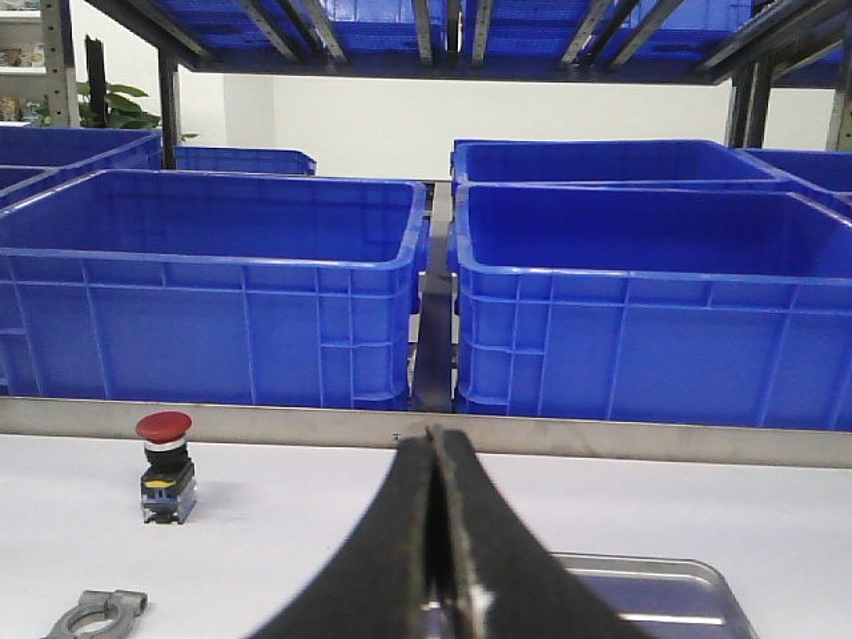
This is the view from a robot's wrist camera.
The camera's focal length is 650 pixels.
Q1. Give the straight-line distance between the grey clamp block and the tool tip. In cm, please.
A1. 35.5

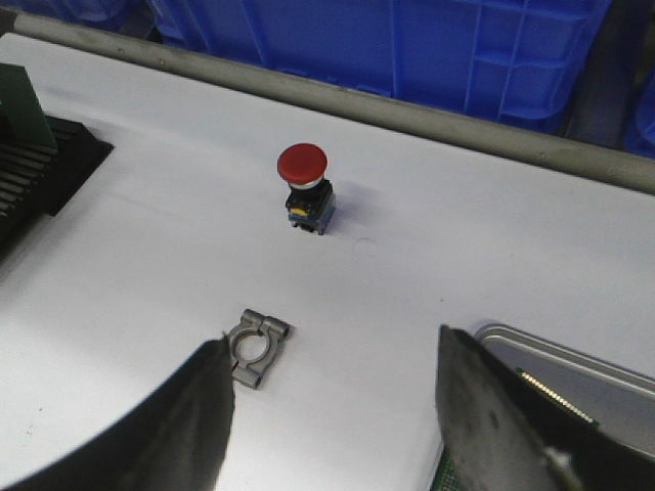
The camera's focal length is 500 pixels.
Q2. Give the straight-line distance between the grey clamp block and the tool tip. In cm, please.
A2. 25.8

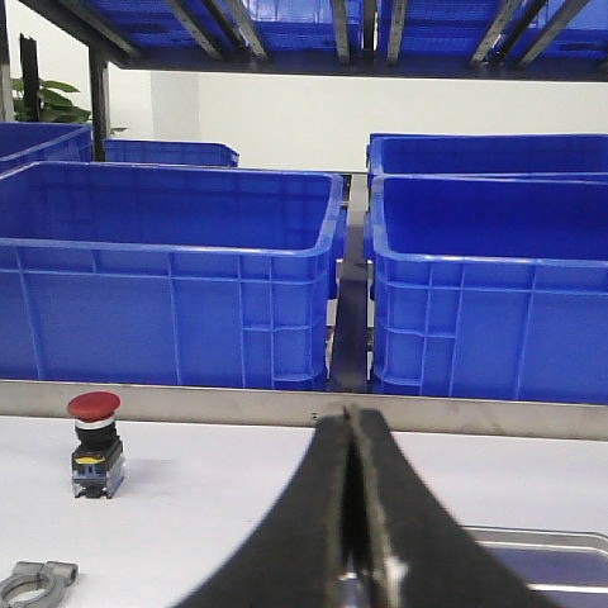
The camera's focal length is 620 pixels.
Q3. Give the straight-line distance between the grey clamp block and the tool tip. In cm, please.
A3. 35.7

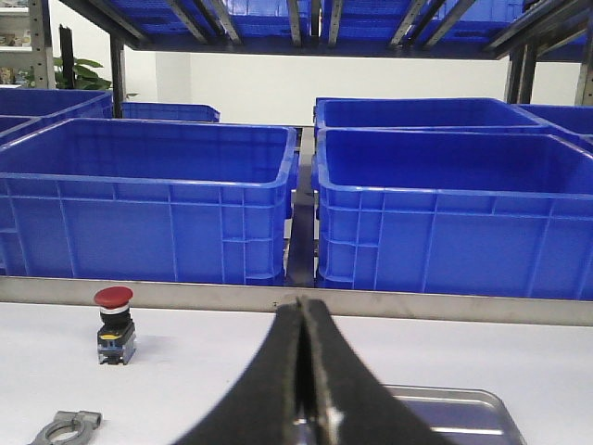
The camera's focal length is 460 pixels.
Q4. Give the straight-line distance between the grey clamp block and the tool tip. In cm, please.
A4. 35.8

